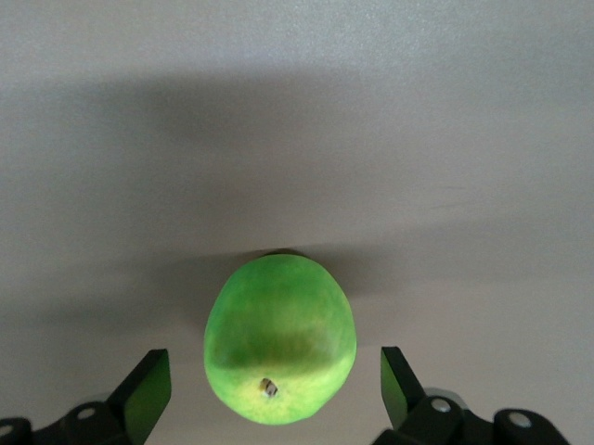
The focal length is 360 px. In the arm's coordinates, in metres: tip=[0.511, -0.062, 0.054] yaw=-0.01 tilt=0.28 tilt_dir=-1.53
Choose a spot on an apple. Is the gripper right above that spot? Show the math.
Apple: pixel (279, 339)
Going straight down, the gripper lands at: (275, 354)
Offset right in the picture ≈ 0.002 m
Offset up in the picture ≈ 0.008 m
Picture right, in the arm's axes = (cos(yaw), sin(yaw)) = (cos(-0.01), sin(-0.01)) = (1.000, -0.010)
Picture up, in the arm's axes = (-sin(yaw), cos(yaw)) = (0.010, 1.000)
Move = offset right × picture right + offset up × picture up = 0.002 × (1.000, -0.010) + 0.008 × (0.010, 1.000) = (0.002, 0.008) m
Target = tip + move = (0.511, -0.062) + (0.002, 0.008) = (0.513, -0.054) m
Distance to move = √(0.002² + 0.008²) = 0.008 m
Lined up (within 0.02 m)? 0.008 < 0.02, so yes
